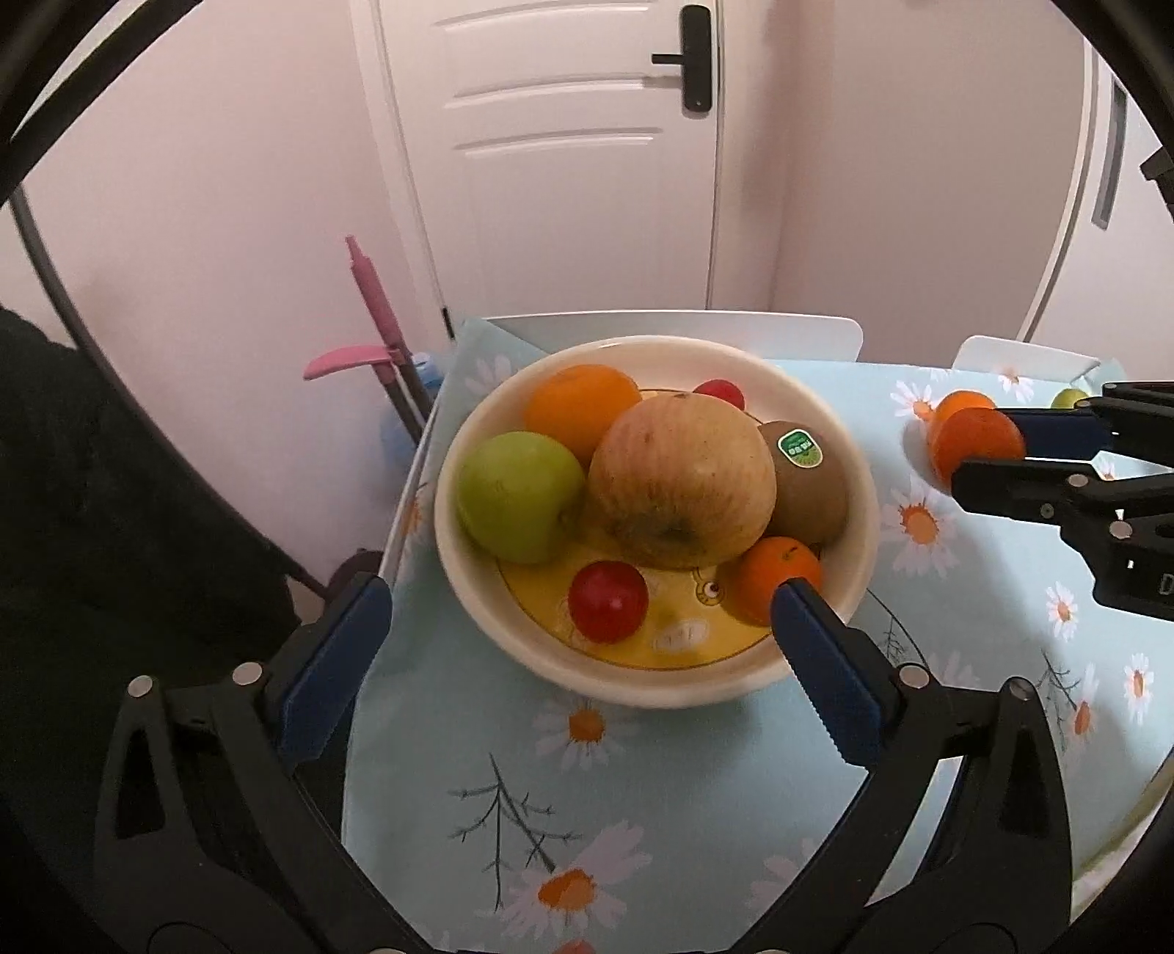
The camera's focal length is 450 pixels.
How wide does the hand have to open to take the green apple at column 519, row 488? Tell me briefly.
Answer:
4.7 cm wide.
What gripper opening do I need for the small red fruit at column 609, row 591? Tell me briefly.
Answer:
Somewhere near 3.0 cm.
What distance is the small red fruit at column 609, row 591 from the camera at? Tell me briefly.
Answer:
Looks like 15.9 cm.
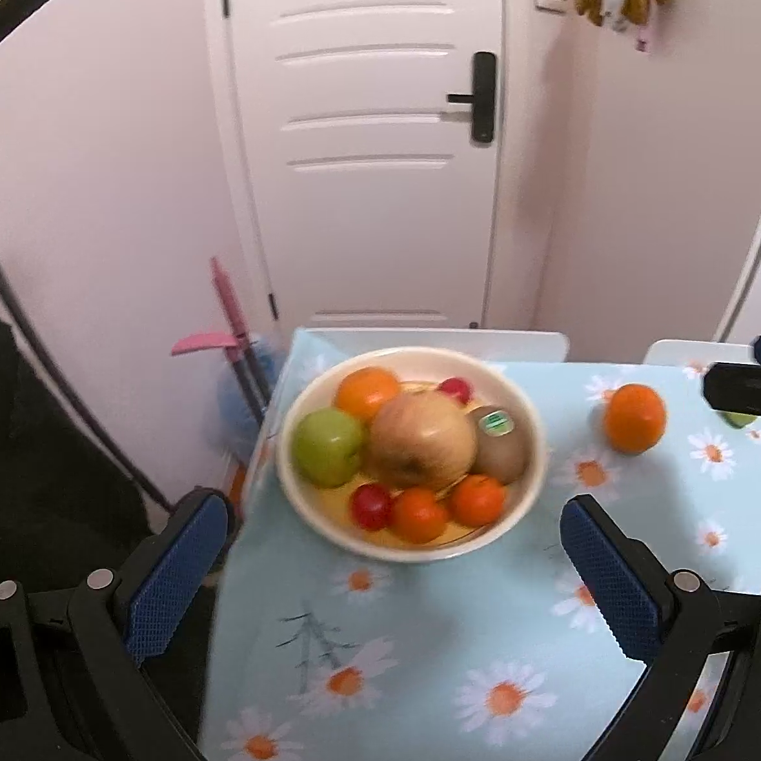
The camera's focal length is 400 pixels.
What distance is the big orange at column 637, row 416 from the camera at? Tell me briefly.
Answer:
Looks like 28.4 cm.
